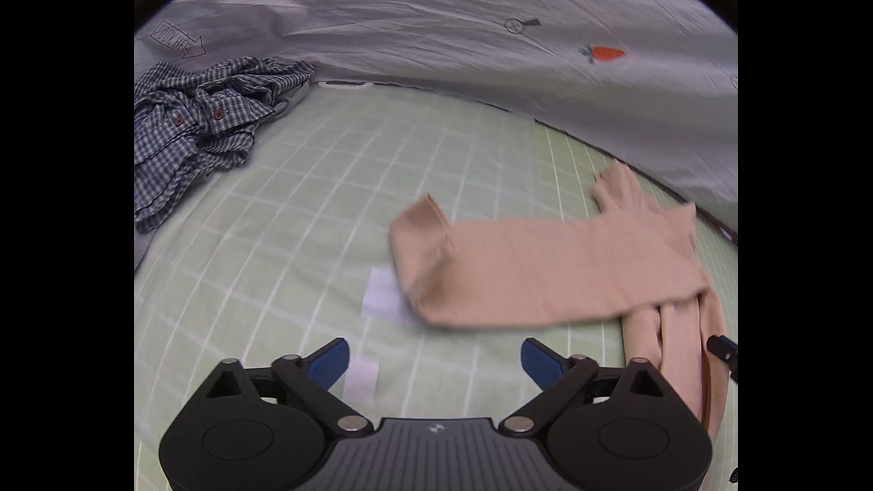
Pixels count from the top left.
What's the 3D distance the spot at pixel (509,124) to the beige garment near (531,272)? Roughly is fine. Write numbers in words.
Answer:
Twenty-seven centimetres.
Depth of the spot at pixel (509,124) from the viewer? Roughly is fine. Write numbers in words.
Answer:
Thirty-seven centimetres.
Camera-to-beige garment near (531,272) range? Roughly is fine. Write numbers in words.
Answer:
Twenty-three centimetres.
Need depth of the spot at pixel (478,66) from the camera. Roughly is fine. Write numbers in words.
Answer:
Thirty-four centimetres.
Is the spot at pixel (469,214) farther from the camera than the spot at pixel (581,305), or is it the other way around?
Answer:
The spot at pixel (469,214).
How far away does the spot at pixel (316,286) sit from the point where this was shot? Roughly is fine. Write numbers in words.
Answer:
Nineteen centimetres.
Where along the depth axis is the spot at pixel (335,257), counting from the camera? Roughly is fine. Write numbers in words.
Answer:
Twenty-one centimetres.
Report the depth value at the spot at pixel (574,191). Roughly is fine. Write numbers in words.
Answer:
Thirty-one centimetres.
